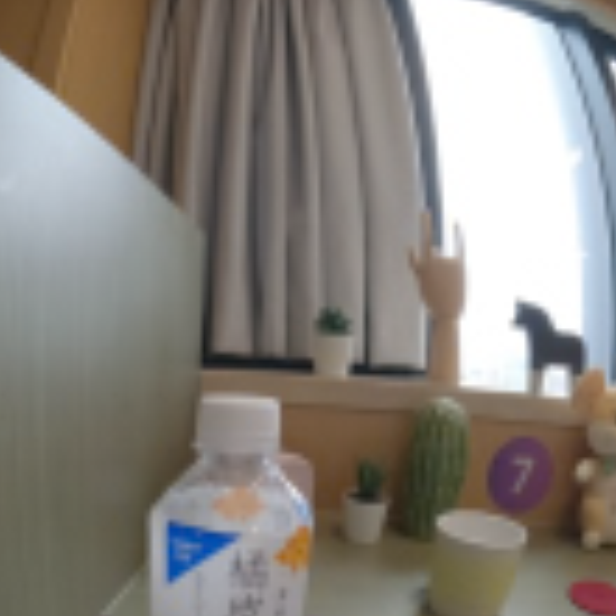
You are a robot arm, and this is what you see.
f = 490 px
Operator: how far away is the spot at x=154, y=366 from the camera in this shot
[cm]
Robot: 49.3 cm
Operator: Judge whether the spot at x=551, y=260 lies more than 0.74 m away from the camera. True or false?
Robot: true
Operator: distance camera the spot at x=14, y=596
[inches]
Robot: 8.3 in
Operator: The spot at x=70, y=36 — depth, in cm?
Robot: 77.2 cm
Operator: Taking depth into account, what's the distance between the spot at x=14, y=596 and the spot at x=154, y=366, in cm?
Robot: 30.1 cm
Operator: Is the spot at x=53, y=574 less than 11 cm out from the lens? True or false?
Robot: false
